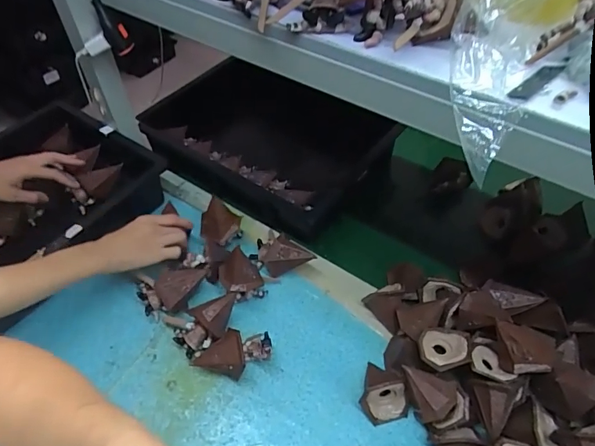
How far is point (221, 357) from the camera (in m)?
0.56
